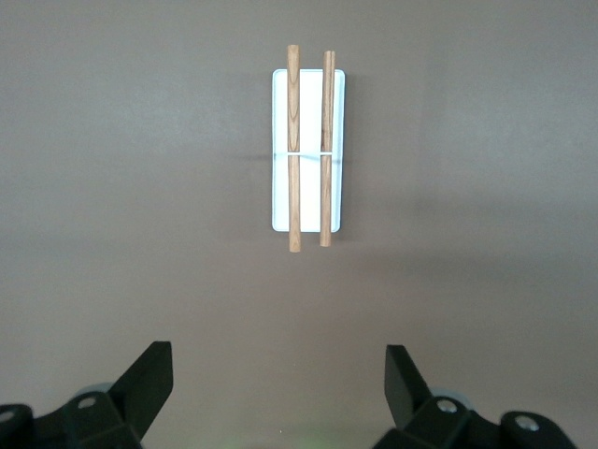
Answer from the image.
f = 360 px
Query: distance from camera to point 232,378, in centimeters? Return JSON.
Result: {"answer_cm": 62.7}
Query: Compute the depth of the rack at 308,140 in camera coordinates. Measure in centimeters. Return JSON.
Result: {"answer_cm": 52.6}
Query: how far apart the rack at 308,140 and point 491,288
Measure in centimeters. Return JSON.
Result: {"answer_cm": 38.0}
Query: how far point 230,218 from point 232,378
Measure in centimeters. Return JSON.
Result: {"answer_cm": 28.1}
Query: Camera-to-point 579,32 range, in centimeters? Return JSON.
Result: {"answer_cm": 51.5}
Query: Work out how far point 491,288 is from the camera's viewpoint. Measure in centimeters. Return JSON.
Result: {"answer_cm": 58.8}
Query: In this picture, how far from the camera is point 230,218, in centimeters? Return JSON.
Result: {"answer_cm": 57.4}
